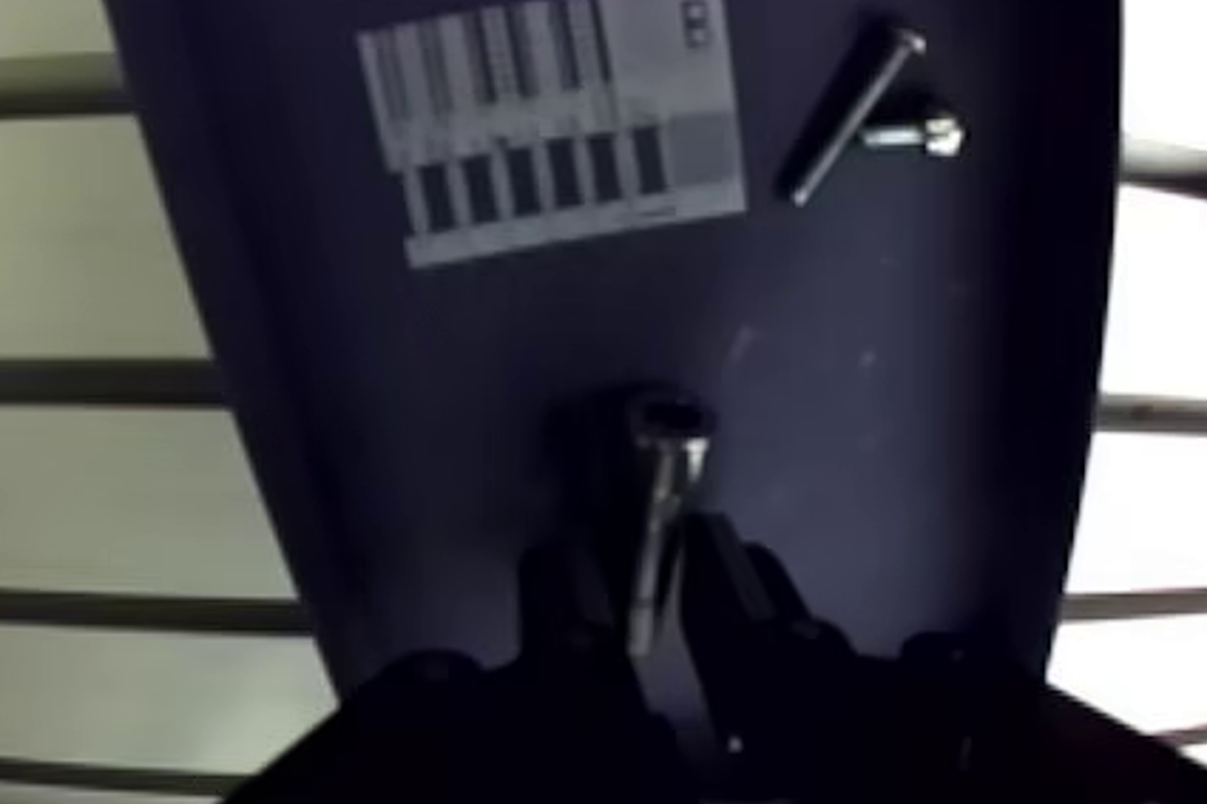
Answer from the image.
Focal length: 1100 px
how long the printed label at (552,120) is?
Options: 107 mm | 51 mm
51 mm
